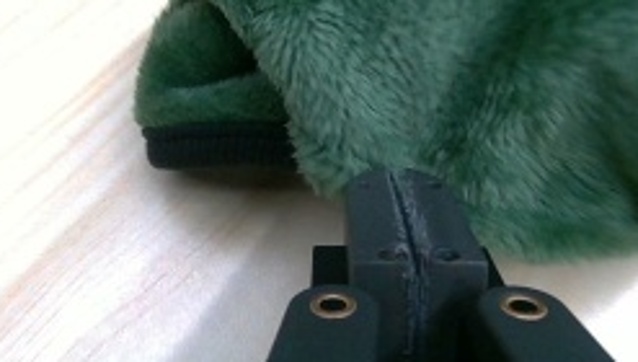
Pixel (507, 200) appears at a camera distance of 112mm.
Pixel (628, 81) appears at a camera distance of 102mm.
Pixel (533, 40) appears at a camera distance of 109mm.
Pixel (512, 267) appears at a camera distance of 134mm.
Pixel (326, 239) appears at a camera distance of 141mm.
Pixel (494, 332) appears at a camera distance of 66mm.
